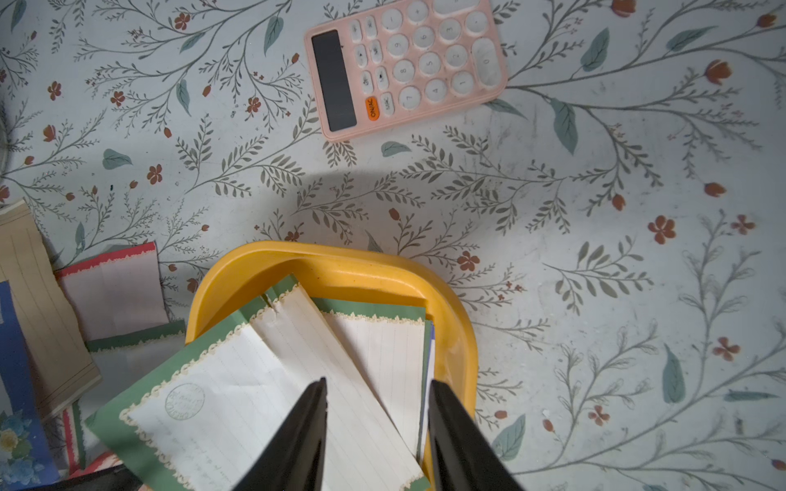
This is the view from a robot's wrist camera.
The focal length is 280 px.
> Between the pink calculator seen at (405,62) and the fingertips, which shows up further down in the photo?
In the photo, the fingertips appear further down.
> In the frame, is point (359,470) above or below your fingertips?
In the frame, point (359,470) is below the fingertips.
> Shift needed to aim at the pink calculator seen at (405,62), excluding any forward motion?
That's 1.5 cm to the right and 10.7 cm up.
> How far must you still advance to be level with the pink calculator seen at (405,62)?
That'd be 17.4 cm.
